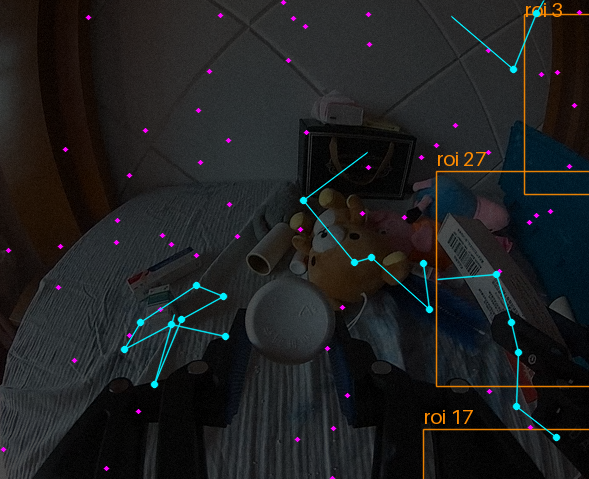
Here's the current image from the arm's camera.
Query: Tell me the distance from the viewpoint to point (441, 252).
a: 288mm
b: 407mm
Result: b: 407mm
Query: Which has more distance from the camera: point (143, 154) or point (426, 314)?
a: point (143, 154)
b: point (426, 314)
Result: a: point (143, 154)
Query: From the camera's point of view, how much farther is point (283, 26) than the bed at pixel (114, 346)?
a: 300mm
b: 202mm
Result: b: 202mm
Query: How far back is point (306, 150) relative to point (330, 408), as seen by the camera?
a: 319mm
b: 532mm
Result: a: 319mm
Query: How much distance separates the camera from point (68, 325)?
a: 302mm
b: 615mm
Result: a: 302mm
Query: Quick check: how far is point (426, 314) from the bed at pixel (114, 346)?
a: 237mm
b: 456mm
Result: b: 456mm
